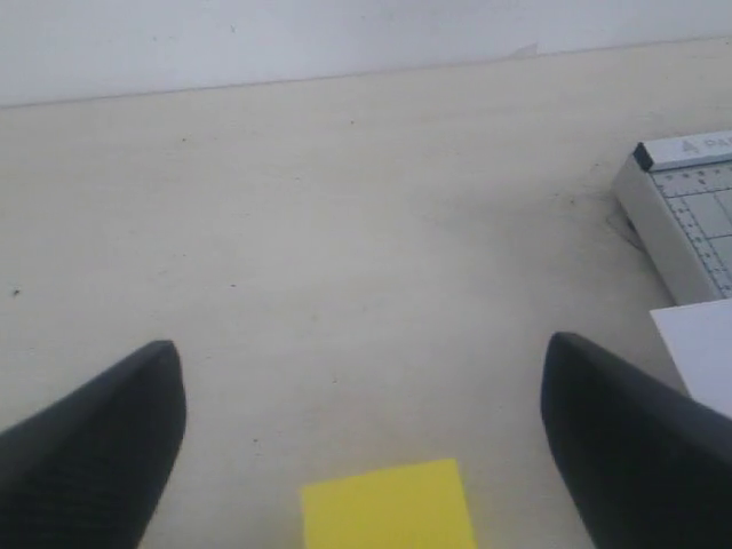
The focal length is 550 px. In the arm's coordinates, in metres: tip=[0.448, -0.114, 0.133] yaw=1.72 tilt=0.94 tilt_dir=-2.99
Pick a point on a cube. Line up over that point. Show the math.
Cube: pixel (389, 510)
Spot straight below the gripper: (344, 478)
Error right in the picture ~ 0.017 m
Error up in the picture ~ -0.011 m
Picture right, in the arm's axes = (cos(yaw), sin(yaw)) = (cos(1.72), sin(1.72)) = (-0.149, 0.989)
Picture up, in the arm's axes = (-sin(yaw), cos(yaw)) = (-0.989, -0.149)
Move = error right * picture right + error up * picture up = 0.017 * (-0.149, 0.989) + (-0.011) * (-0.989, -0.149) = (0.008, 0.018) m
Goal = tip + move = (0.448, -0.114) + (0.008, 0.018) = (0.456, -0.096) m
Distance to move = sqrt(0.008**2 + 0.018**2) = 0.01970 m
Lined up before the move (within 0.02 m)? 0.01970 < 0.02, so yes
